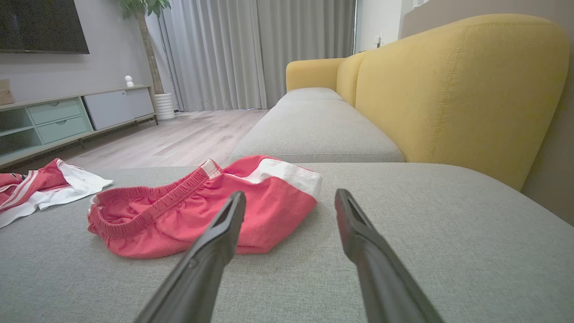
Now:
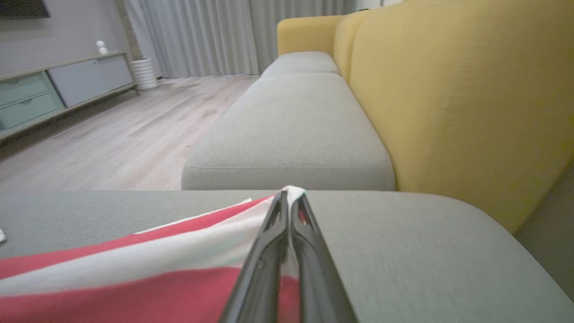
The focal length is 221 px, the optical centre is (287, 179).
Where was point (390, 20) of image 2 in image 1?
[391, 51]
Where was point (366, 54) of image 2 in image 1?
[370, 81]
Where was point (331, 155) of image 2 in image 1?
[353, 146]
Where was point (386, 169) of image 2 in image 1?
[398, 156]
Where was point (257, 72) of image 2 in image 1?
[266, 107]
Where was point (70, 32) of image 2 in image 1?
[103, 67]
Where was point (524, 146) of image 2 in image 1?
[503, 126]
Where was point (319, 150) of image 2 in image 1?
[343, 143]
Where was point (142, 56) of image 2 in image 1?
[163, 91]
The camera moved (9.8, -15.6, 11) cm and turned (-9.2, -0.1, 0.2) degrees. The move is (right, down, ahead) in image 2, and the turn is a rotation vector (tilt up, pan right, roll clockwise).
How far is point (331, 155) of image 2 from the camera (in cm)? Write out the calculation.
In image 1: (353, 146)
Lens distortion: small
With the camera's turn undone = (353, 146) rotated by (9.2, 0.1, -0.2) degrees = (356, 108)
Disparity in y = 108 - 155 = -47 px
Pixels from centre = 108 - 179 = -71 px
Depth = (focal length * move down - pixels from centre * move ahead) / disparity = (221 * (-15.6) - (-71) * 11) / (-47) = (-3447.6 - (-781)) / (-47) = -2666.6 / (-47) = 56.7 cm
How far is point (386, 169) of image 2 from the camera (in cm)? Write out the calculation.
In image 1: (398, 156)
Lens distortion: small
With the camera's turn undone = (398, 156) rotated by (9.2, 0.1, -0.2) degrees = (402, 119)
Disparity in y = 119 - 169 = -50 px
Pixels from centre = 119 - 179 = -60 px
Depth = (focal length * move down - pixels from centre * move ahead) / disparity = (221 * (-15.6) - (-60) * 11) / (-50) = (-3447.6 - (-660)) / (-50) = -2787.6 / (-50) = 55.8 cm
